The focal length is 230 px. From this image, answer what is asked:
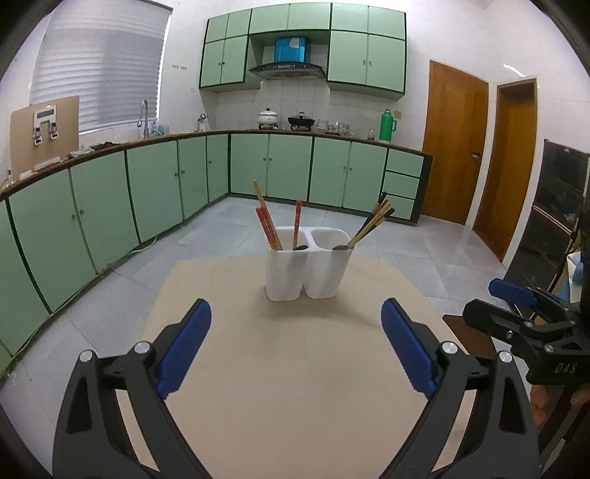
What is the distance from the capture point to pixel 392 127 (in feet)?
6.180

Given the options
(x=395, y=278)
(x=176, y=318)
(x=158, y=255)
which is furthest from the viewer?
(x=158, y=255)

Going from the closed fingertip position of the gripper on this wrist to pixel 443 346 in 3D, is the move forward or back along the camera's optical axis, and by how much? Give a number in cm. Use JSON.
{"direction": "back", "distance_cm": 6.1}

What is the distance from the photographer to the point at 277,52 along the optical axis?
1.856 meters

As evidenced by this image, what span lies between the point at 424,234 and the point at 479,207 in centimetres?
113.1

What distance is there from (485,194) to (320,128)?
2193 mm

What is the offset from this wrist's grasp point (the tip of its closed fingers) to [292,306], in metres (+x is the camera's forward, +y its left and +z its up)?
(0.274, 0.006, -0.085)

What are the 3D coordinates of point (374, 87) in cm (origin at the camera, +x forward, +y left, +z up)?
(173.7, -76.0, 150.1)

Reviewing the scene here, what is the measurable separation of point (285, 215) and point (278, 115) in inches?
47.02

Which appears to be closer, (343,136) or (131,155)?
(131,155)

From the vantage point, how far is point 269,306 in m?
0.400

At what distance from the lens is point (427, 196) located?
96.75 inches

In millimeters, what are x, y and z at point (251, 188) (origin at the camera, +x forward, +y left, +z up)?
(2458, 504, 595)

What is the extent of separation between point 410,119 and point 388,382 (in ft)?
8.986

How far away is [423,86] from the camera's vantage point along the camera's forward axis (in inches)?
73.50

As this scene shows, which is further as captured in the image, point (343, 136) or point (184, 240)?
point (343, 136)

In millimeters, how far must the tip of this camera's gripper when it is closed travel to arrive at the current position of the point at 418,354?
76

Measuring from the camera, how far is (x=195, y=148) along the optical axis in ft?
5.629

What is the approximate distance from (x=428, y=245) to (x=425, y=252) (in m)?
0.189

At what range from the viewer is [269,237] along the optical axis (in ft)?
1.042

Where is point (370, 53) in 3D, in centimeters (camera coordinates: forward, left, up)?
(155.1, -71.8, 183.0)

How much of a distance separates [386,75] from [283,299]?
2.280 metres

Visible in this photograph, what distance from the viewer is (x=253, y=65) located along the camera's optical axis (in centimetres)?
202.8

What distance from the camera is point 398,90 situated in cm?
166.3

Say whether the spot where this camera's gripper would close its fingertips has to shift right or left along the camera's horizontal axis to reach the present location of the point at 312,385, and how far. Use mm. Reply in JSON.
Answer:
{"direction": "right", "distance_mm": 23}

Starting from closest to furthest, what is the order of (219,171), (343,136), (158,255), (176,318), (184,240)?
(176,318)
(158,255)
(184,240)
(343,136)
(219,171)

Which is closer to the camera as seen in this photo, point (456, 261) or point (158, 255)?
point (158, 255)
